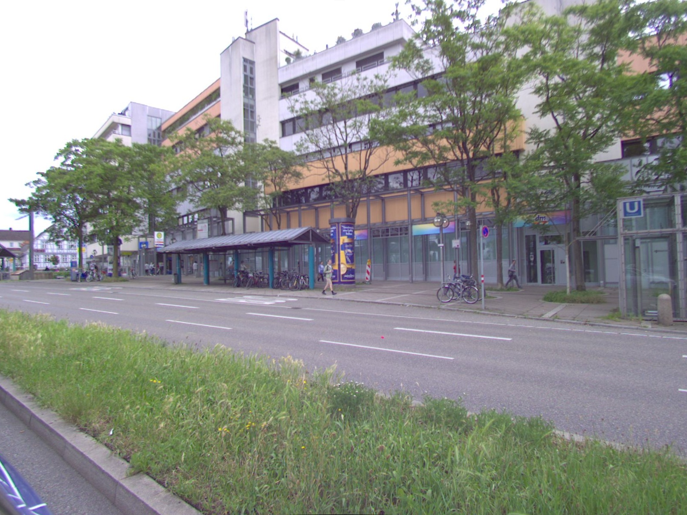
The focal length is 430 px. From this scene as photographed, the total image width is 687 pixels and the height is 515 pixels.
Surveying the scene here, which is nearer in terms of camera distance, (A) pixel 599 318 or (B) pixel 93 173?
(A) pixel 599 318

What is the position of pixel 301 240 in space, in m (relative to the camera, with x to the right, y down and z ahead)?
(-2.73, -1.06, 27.87)

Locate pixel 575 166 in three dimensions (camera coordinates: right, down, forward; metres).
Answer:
(9.66, -3.68, 17.87)

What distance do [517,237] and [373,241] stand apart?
1091 centimetres

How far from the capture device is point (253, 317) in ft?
45.8

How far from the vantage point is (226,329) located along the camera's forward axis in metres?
10.9

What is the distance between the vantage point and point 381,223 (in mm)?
33921

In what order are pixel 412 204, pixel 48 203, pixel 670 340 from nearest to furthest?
pixel 670 340
pixel 412 204
pixel 48 203

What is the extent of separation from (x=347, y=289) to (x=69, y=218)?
93.0 feet

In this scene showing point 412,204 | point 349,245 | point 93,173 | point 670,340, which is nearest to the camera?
point 670,340

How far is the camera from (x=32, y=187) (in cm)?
3912

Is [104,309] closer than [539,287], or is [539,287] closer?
[104,309]

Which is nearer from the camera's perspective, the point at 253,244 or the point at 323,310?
the point at 323,310

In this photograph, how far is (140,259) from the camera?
197ft

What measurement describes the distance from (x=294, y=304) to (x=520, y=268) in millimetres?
15951

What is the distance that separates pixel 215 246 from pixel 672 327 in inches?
964

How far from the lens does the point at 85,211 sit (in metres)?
43.1

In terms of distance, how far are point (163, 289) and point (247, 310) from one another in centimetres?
1627

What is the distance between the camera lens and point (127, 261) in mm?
64012

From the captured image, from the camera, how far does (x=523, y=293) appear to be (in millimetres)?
22220

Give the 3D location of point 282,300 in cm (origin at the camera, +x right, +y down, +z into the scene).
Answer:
(-304, 210, 2147)

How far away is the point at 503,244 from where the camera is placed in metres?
23.8

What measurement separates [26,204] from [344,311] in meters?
39.2
